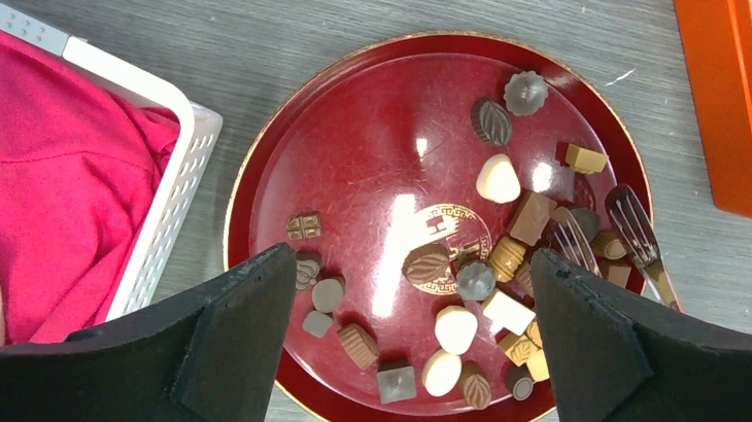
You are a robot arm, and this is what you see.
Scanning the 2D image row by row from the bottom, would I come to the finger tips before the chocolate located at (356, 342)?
no
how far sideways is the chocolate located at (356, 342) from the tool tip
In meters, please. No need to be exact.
left 0.04m
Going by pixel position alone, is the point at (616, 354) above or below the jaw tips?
below
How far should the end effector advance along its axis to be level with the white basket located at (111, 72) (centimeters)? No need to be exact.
10cm
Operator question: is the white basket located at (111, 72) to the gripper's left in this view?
yes
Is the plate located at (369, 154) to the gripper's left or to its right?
left
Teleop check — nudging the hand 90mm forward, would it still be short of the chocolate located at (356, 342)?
no
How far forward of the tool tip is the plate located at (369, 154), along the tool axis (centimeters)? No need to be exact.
14cm
